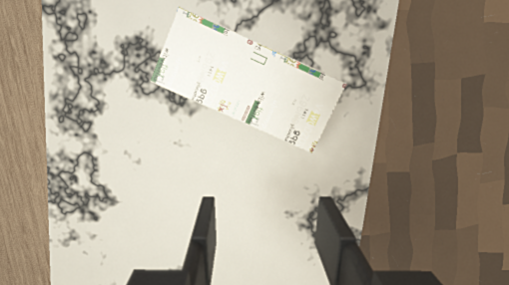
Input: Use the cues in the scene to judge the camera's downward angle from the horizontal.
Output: 81 degrees.
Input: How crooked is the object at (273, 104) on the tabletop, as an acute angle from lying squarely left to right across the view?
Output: 24 degrees.
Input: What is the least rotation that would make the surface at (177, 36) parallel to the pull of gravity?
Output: 90 degrees.
